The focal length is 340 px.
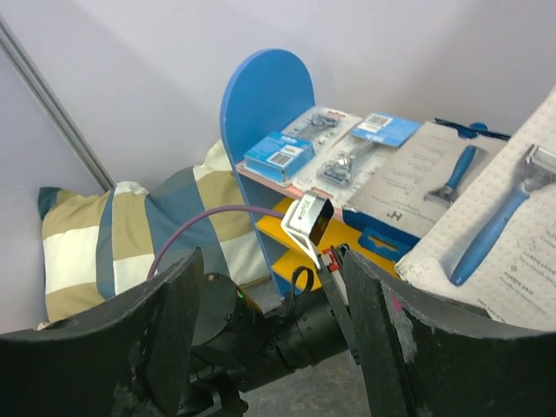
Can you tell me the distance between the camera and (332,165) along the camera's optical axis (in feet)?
1.52

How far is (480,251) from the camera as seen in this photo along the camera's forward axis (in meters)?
0.26

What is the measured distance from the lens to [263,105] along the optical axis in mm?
523

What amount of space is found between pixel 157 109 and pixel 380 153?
1.922 ft

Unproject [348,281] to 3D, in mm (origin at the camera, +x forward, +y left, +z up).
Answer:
(136, -29, -29)

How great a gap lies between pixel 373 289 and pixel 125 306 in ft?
0.23

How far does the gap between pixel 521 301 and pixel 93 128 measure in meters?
0.99

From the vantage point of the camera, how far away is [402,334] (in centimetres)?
7.9

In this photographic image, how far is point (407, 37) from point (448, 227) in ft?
1.48

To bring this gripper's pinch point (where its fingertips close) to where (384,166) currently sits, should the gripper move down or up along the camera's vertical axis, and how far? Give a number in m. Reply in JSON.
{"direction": "up", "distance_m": 0.072}

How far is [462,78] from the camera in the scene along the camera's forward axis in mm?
609

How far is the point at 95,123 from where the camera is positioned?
2.956 ft

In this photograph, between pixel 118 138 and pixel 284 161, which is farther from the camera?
pixel 118 138

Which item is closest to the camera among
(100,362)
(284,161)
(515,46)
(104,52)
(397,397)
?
(100,362)

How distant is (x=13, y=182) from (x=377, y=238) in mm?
862

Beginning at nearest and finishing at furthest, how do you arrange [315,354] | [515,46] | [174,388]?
[174,388]
[315,354]
[515,46]

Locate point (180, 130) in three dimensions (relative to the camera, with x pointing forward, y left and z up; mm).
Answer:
(854, 243, 198)

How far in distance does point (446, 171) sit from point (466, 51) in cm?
33.2

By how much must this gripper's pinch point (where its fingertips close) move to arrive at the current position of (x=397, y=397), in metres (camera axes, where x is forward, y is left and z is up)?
(-0.066, -0.032, -0.026)

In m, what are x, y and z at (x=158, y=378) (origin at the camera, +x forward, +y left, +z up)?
(0.091, 0.032, -0.046)

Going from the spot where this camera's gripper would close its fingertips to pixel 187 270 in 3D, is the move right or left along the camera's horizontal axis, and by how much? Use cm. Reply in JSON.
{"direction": "left", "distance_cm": 3.0}

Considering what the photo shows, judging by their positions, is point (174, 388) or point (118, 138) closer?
point (174, 388)

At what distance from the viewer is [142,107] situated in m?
0.83

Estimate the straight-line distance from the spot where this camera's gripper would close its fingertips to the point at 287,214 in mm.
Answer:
161

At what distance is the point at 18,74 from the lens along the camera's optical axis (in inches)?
31.44

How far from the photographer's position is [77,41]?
74.2cm

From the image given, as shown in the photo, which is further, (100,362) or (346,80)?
(346,80)
